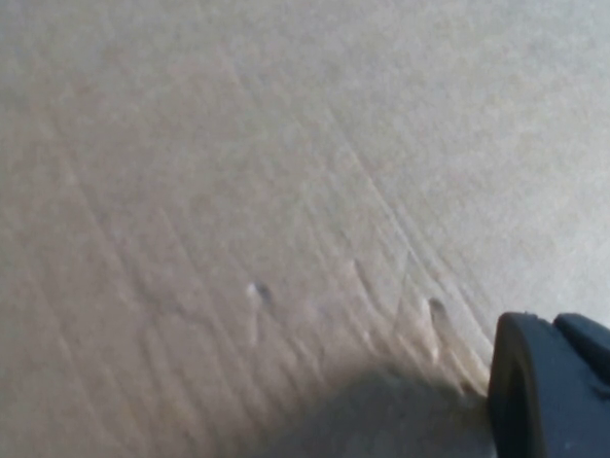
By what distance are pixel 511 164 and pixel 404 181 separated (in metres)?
0.022

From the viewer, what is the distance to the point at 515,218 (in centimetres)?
10.0

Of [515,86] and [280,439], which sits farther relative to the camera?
[515,86]

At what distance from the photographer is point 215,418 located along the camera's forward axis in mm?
70

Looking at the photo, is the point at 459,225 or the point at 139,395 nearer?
the point at 139,395

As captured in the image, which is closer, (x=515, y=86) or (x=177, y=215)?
(x=177, y=215)

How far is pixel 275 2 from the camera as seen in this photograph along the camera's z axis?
10.1 cm

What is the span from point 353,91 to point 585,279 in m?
0.047

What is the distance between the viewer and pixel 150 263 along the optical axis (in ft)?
0.247

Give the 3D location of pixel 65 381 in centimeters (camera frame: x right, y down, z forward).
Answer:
(-2.5, 1.6, 6.7)

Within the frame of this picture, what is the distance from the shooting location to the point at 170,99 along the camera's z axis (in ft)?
0.283

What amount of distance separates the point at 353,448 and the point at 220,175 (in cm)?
3.9

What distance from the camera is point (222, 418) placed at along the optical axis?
71 millimetres

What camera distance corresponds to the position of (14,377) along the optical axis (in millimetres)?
65

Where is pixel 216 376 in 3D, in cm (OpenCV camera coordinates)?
(-1.0, 1.7, 7.2)

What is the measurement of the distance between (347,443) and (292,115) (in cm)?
4.6

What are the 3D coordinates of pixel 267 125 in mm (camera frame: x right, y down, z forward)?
(-5, -15, 90)

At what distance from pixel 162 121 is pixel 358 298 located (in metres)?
0.035

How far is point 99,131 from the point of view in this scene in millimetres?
81

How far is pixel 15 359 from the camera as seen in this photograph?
0.217ft
